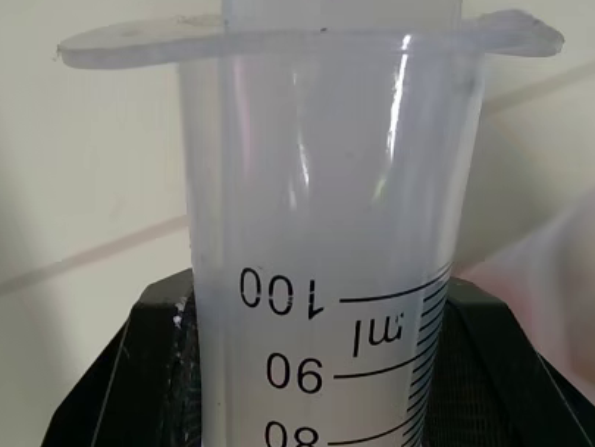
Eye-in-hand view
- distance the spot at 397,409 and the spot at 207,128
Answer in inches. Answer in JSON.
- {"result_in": 1.7}
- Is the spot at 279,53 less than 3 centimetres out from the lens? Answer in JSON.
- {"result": false}
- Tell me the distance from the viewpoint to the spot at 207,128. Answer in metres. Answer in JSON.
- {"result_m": 0.068}
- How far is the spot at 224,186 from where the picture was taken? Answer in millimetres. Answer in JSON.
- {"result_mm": 69}
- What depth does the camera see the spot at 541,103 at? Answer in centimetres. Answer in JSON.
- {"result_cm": 30.3}
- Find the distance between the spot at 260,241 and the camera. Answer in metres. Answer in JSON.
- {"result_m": 0.068}
